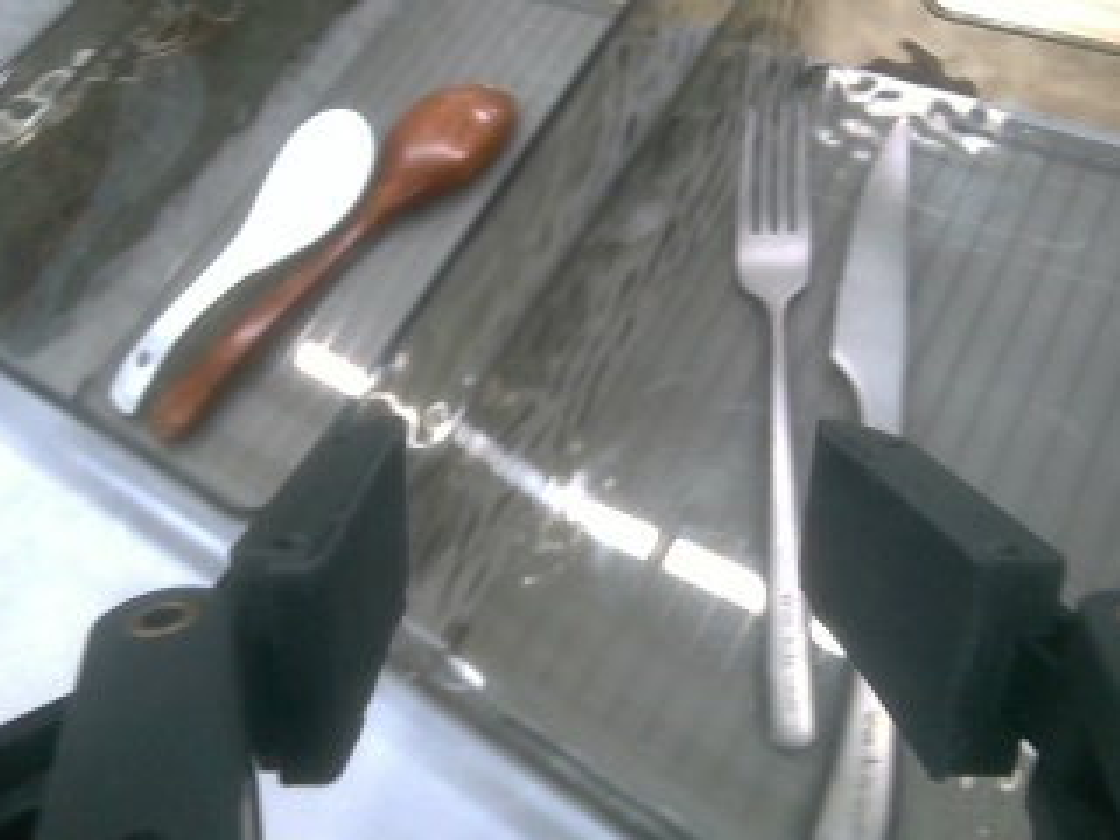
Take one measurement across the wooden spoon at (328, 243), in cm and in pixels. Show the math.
Actual size: about 16.5 cm
Endpoints: (165, 389), (501, 91)
Size in pixels = sqrt((501 - 165)^2 + (389 - 91)^2) = 449 px
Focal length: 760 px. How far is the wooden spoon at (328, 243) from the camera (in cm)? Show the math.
Distance = focal length * actual size / size in pixels = 760 * 16.5 / 449 = 27.9 cm
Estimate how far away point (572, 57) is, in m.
0.31
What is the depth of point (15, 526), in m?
0.26
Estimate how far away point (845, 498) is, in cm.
9.1
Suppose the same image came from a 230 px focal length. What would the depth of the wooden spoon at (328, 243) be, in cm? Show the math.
Distance = focal length * actual size / size in pixels = 230 * 16.5 / 449 = 8.5 cm
